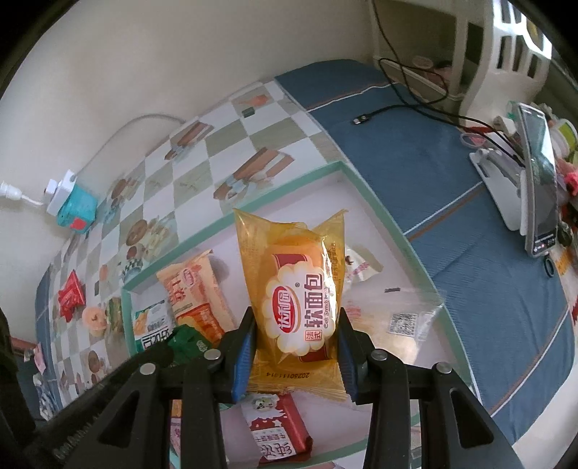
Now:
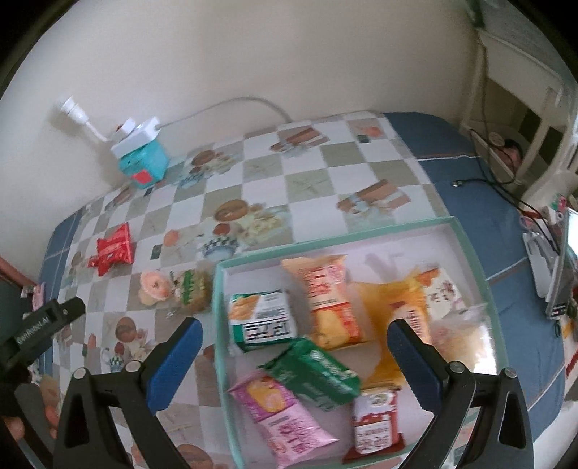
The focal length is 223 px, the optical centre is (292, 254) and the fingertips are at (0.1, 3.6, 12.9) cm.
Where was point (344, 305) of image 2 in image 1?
[201, 308]
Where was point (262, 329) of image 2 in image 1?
[153, 341]
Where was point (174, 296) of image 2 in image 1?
[107, 324]
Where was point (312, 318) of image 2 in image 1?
[176, 326]
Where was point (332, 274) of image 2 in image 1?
[186, 278]
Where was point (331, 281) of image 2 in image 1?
[185, 285]
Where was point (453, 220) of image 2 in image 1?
[343, 165]
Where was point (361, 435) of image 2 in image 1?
[258, 440]
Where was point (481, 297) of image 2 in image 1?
[404, 255]
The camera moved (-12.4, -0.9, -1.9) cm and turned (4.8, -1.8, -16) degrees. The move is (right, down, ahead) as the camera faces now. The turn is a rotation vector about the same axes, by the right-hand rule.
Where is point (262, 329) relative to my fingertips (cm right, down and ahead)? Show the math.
In image 1: (153, 341)
Lens distortion: too large to triangulate
Estimated depth: about 19.2 cm
Right of the camera: about -2.8 cm
Down from the camera: about 6.8 cm
From the fingertips = (right, down, depth) - fingertips = (-2.8, 6.8, 19.2) - (0.1, 3.6, 12.9) = (-2.9, 3.2, 6.3) cm
Would the fingertips close on that exact spot? no
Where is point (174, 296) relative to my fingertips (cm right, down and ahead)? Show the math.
In image 1: (107, 324)
Lens distortion: too large to triangulate
Estimated depth: about 23.1 cm
Right of the camera: about -13.9 cm
Down from the camera: about 4.9 cm
From the fingertips = (right, down, depth) - fingertips = (-13.9, 4.9, 23.1) - (0.1, 3.6, 12.9) = (-14.0, 1.3, 10.2) cm
Would the fingertips close on that exact spot? no
